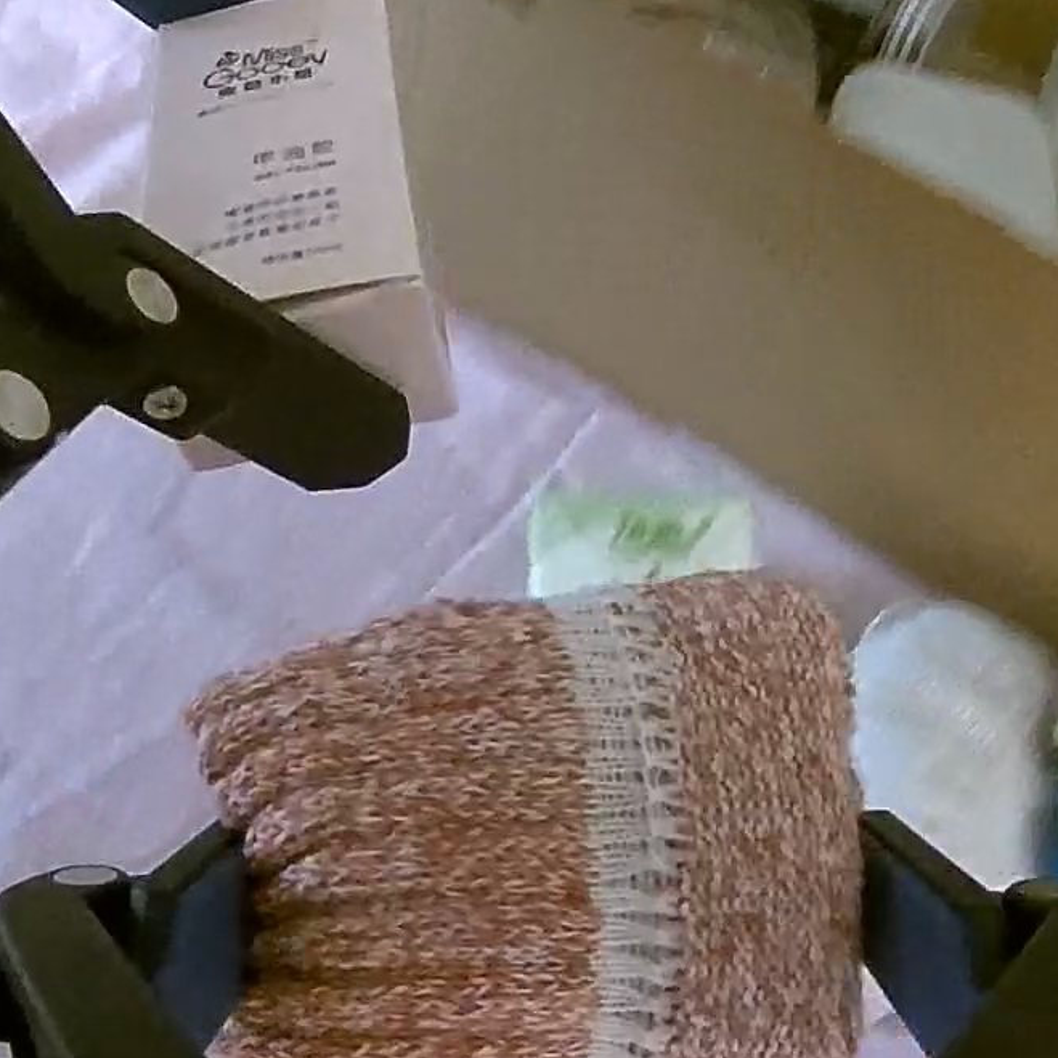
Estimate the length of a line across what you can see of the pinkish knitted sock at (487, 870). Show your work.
Real size ≈ 6.2 cm
Opposite edges: (254, 890), (857, 839)
Size in pixels = √((857 - 254)² + (890 - 839)²) = 605 px
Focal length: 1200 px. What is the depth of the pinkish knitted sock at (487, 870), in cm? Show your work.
Depth = focal length · real size / size in pixels = 1200 · 6.2 / 605 = 12.3 cm
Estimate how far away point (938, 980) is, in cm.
10.2
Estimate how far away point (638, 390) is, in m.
0.303
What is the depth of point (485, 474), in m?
0.290
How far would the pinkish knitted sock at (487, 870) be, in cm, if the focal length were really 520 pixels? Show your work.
Depth = focal length · real size / size in pixels = 520 · 6.2 / 605 = 5.3 cm
